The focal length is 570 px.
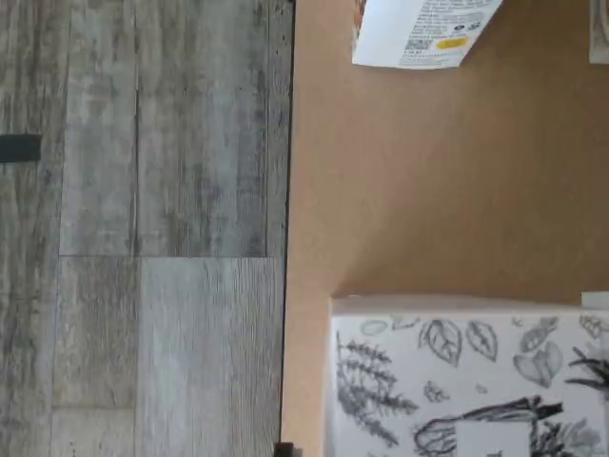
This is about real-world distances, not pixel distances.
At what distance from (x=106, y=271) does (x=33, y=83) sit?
0.14 m

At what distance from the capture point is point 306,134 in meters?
0.31

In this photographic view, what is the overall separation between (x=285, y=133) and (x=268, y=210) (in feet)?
0.17

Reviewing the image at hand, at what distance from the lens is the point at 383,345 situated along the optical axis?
0.396 ft

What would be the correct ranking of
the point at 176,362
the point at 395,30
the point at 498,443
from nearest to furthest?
1. the point at 498,443
2. the point at 395,30
3. the point at 176,362

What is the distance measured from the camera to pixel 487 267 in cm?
30.2

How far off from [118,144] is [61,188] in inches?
1.84

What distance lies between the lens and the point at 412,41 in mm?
272

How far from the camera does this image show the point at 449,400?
118 millimetres

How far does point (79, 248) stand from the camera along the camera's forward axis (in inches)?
14.80

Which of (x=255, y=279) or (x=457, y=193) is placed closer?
(x=457, y=193)

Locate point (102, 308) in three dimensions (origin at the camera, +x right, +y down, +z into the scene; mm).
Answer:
(-136, 45, 373)

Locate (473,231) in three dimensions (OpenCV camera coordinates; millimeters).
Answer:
(85, -4, 303)

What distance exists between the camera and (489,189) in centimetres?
30.5

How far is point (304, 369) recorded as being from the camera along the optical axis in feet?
0.98

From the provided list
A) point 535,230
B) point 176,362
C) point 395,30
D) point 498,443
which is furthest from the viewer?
point 176,362

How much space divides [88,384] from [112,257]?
0.08m

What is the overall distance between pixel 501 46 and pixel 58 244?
295 mm

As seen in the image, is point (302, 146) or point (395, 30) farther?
point (302, 146)

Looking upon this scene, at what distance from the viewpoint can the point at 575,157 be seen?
30.6 cm

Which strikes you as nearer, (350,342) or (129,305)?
(350,342)

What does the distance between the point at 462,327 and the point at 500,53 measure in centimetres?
23.4

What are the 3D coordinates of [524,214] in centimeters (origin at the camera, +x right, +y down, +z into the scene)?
(11.2, -1.3, 30.4)
